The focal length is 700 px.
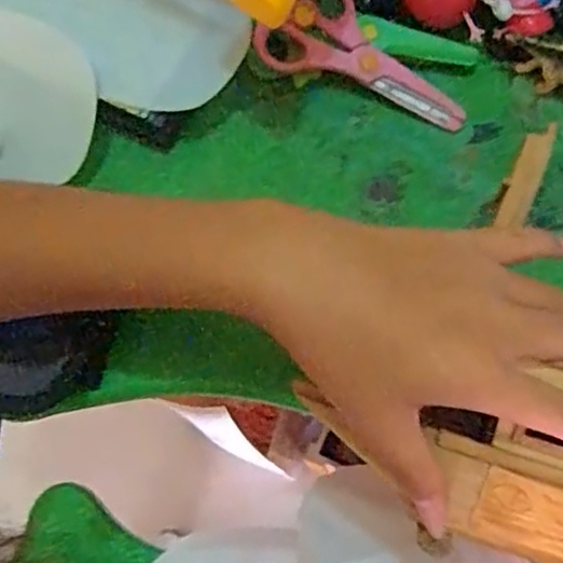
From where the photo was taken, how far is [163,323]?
0.348 meters

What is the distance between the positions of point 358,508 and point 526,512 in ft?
0.655

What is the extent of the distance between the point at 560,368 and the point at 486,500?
0.196 feet

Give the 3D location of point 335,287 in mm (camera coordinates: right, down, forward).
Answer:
(19, 3, 241)

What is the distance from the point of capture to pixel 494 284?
26.4 cm

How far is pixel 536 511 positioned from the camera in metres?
0.263

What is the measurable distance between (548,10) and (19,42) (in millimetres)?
293

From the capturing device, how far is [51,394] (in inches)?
13.86

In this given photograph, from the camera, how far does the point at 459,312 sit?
252 mm

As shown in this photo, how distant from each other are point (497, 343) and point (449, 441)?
0.156ft

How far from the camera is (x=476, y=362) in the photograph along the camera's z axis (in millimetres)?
246

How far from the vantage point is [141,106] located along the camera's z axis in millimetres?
384

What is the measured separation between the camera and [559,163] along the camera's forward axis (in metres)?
0.380

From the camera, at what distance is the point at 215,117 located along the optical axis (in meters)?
0.398

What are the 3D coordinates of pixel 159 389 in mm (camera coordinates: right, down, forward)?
(-62, 56, 364)

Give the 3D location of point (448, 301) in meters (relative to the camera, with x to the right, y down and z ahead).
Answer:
(0.061, 0.008, 0.251)
